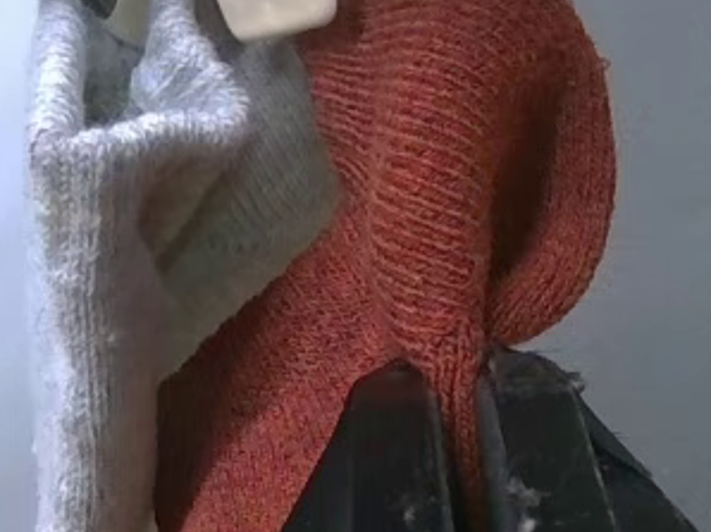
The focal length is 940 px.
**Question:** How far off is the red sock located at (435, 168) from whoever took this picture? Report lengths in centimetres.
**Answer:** 9.1

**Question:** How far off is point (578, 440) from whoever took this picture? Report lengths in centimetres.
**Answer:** 7.4

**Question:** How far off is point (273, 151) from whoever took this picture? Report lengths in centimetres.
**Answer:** 12.6

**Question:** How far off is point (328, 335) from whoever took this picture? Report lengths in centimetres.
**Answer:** 10.9

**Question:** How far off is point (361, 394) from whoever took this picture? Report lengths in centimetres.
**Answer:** 8.5

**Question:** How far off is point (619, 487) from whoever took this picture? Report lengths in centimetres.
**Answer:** 7.2

